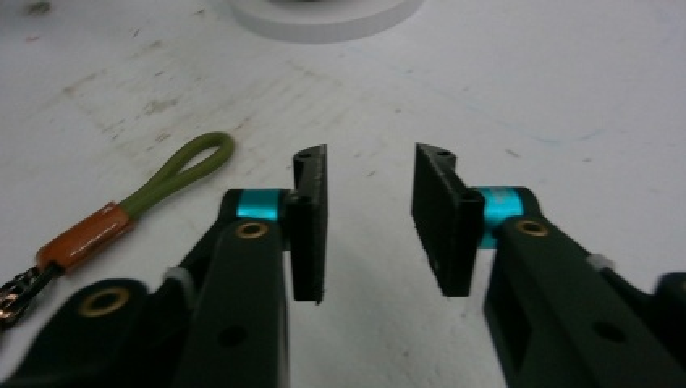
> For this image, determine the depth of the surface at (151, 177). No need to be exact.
191 millimetres
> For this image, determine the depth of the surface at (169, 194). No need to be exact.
180 millimetres
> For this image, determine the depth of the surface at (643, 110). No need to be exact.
194 millimetres
